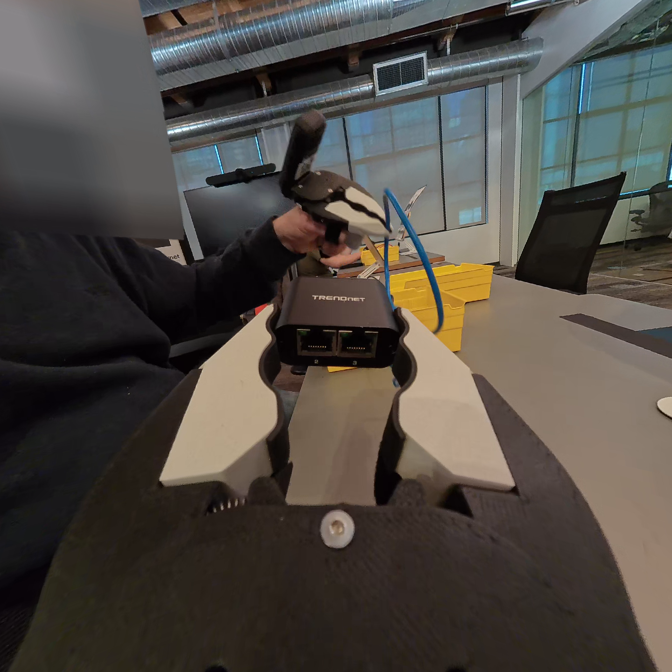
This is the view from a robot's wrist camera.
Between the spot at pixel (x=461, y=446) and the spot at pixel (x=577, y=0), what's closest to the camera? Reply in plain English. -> Comparing the spot at pixel (x=461, y=446) with the spot at pixel (x=577, y=0), the nearer to the camera is the spot at pixel (x=461, y=446).
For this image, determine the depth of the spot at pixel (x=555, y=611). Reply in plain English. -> The spot at pixel (x=555, y=611) appears at a camera distance of 4.1 centimeters.
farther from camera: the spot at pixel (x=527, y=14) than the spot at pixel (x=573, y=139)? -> No
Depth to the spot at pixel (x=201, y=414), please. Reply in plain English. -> Measured from the camera, the spot at pixel (x=201, y=414) is 7.5 centimeters away.
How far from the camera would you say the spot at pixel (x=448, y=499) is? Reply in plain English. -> The picture puts the spot at pixel (x=448, y=499) at a depth of 6.4 centimeters.
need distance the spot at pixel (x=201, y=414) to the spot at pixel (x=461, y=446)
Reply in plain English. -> As the crow flies, the spot at pixel (x=201, y=414) to the spot at pixel (x=461, y=446) is 6.7 centimeters.
